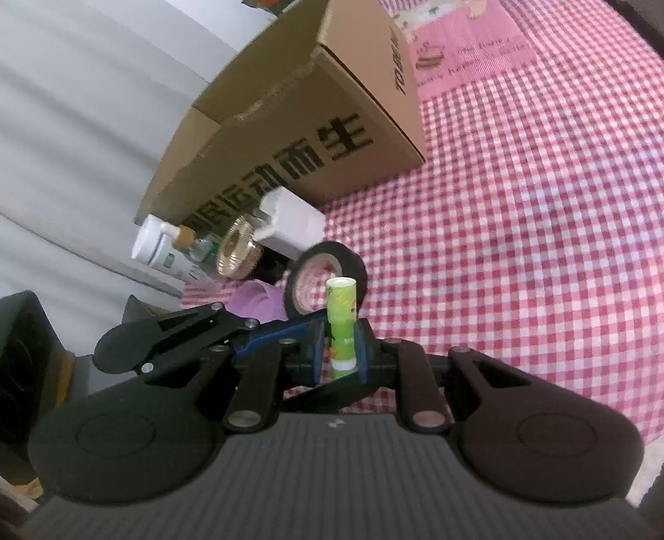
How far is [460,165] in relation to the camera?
190mm

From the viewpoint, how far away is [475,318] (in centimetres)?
15.4

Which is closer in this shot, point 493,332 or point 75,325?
point 493,332

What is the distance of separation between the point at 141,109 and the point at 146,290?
0.83 meters

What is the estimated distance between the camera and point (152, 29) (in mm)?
1006

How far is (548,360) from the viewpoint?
0.12 meters

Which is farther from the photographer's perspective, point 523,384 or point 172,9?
point 172,9

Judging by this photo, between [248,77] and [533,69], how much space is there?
0.35 metres

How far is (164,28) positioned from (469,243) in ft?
5.62

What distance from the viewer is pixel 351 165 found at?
219 mm

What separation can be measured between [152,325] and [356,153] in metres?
0.17

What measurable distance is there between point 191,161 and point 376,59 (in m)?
0.16

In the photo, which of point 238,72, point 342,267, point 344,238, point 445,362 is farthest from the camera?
point 238,72

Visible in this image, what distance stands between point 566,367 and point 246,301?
0.841ft

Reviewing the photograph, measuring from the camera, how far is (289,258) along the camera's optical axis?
281 mm

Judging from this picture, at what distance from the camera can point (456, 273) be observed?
170 millimetres

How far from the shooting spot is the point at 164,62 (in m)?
1.15

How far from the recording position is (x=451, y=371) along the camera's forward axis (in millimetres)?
84

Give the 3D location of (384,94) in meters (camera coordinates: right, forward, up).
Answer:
(0.033, 0.175, 0.112)

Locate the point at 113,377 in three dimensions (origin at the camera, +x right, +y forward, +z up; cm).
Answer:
(-11.5, 12.7, -5.8)

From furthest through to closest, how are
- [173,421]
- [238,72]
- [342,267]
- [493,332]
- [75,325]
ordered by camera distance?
[75,325], [238,72], [342,267], [493,332], [173,421]

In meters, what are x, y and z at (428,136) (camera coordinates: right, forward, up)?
(0.075, 0.218, 0.103)

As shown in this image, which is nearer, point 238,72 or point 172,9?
point 238,72
